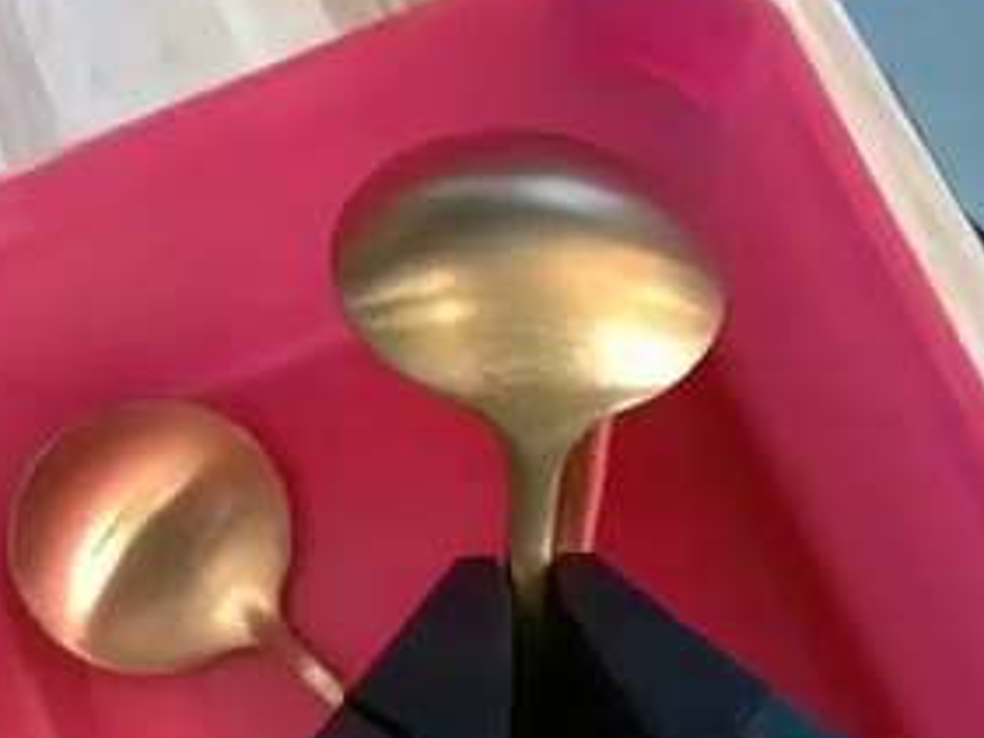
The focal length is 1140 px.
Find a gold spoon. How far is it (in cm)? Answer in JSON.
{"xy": [155, 505], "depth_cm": 15.0}
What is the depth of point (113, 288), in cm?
14.2
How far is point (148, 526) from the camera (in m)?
0.150
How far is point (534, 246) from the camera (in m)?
0.096
